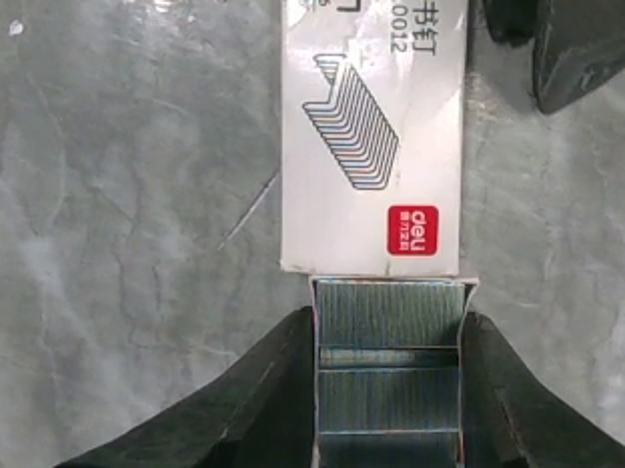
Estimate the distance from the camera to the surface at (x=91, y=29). About 5.7 in
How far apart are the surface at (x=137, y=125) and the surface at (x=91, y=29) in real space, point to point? About 0.7 in
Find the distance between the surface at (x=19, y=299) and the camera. About 6.1 in
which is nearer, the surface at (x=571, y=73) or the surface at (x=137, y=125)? The surface at (x=571, y=73)
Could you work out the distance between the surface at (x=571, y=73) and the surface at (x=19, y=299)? About 4.2 in
